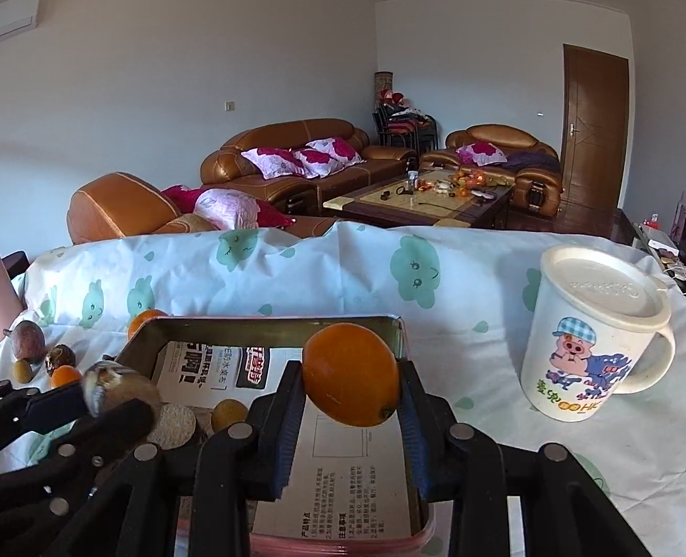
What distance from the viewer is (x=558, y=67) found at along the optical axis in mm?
2598

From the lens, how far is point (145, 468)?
0.186ft

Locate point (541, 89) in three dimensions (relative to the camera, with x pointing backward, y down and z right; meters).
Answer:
(-2.865, -2.351, 2.424)

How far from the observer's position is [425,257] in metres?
0.275

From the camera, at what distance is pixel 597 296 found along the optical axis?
0.464ft

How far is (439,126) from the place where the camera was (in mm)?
3843

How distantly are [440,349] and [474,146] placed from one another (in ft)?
11.440

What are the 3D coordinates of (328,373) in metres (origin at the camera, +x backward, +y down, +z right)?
(-0.105, 0.032, -0.005)

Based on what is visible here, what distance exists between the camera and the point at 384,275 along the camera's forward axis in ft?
0.900

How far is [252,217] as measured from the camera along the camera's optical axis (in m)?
1.377

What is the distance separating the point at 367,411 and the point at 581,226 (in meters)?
3.576

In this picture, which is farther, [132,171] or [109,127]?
[132,171]

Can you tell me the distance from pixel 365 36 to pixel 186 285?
469.8 cm

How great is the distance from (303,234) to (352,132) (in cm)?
251.1

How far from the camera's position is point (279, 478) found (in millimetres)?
69

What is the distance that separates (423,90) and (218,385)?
4554mm

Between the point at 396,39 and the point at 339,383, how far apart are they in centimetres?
492.0

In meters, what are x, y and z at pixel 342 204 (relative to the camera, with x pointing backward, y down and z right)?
(-1.685, -0.395, -0.005)

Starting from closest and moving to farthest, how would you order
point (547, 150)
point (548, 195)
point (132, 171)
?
point (132, 171)
point (548, 195)
point (547, 150)

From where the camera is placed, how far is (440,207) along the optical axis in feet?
5.191

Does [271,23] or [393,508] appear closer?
[393,508]

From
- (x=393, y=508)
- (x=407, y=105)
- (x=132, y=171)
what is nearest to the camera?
(x=393, y=508)

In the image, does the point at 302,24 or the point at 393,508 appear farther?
the point at 302,24
